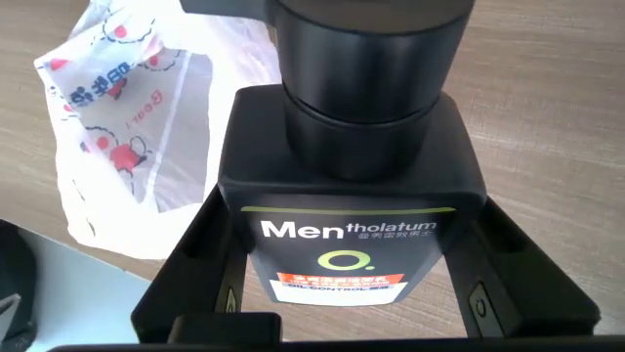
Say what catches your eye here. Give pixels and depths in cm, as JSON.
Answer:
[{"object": "bottle", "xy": [352, 196], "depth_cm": 7.7}]

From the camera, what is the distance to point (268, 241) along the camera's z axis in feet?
0.31

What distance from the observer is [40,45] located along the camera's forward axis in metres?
0.48

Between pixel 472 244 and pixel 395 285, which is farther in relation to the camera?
pixel 395 285

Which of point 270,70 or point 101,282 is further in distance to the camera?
point 101,282

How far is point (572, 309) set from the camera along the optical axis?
66 mm

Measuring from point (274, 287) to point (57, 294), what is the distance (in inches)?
65.83

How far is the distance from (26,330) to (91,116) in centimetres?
145.7

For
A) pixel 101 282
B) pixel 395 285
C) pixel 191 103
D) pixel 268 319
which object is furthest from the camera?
pixel 101 282

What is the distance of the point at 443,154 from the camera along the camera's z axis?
84mm

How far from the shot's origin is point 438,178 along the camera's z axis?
7.9 centimetres

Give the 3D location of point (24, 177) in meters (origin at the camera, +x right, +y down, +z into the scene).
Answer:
(-0.430, 0.004, 0.470)

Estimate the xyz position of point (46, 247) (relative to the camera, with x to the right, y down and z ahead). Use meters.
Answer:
(-1.156, 0.315, 1.366)

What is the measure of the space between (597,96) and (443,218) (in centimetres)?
32.7

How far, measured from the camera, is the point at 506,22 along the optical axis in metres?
0.32

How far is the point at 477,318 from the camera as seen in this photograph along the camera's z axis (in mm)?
85

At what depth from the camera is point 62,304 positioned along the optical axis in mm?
1320
